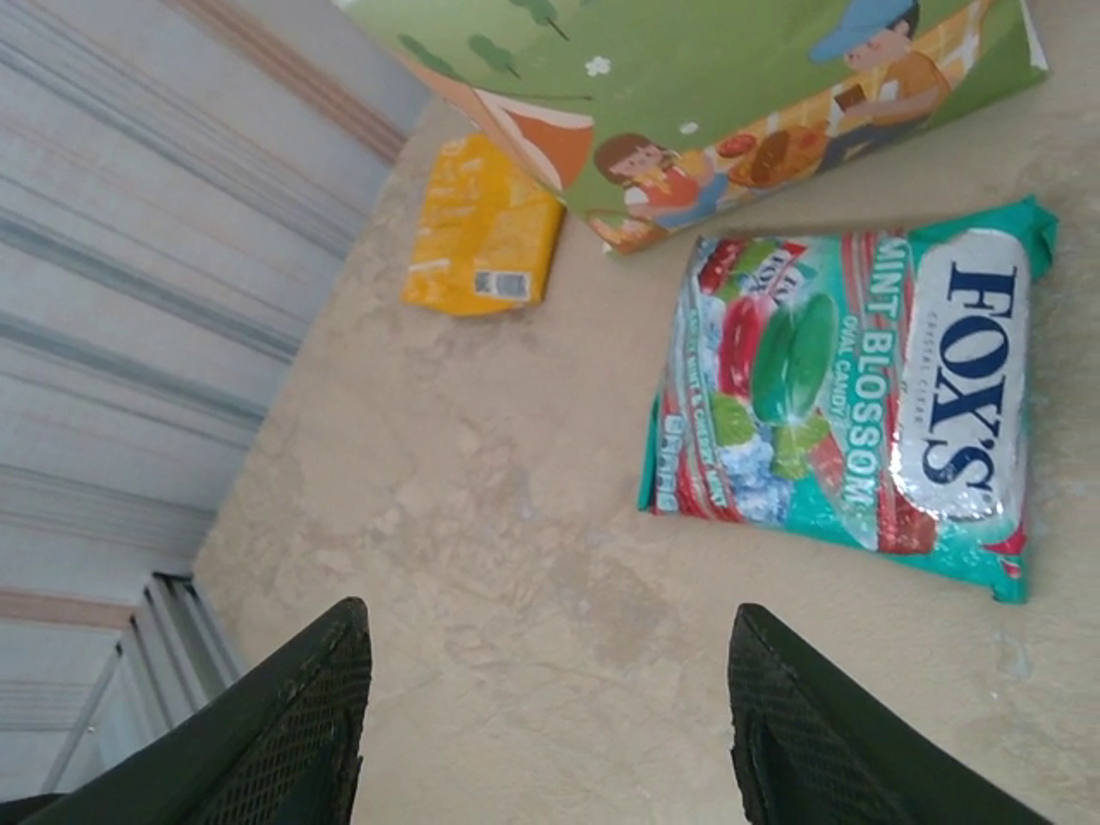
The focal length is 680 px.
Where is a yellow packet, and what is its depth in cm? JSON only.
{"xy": [485, 250], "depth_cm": 44.0}
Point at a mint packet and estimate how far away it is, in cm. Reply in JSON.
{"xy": [860, 404], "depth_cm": 23.5}
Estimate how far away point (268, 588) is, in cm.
50.5
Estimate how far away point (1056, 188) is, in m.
0.247
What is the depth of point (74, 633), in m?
0.622
